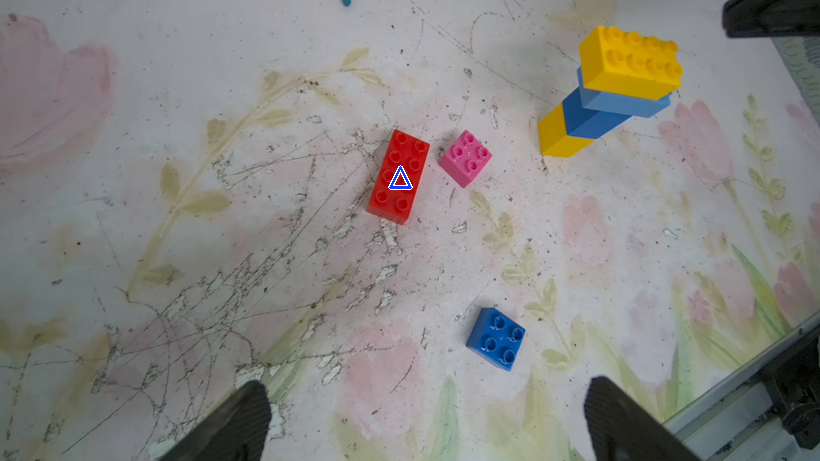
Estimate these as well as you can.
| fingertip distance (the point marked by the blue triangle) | 0.180 metres |
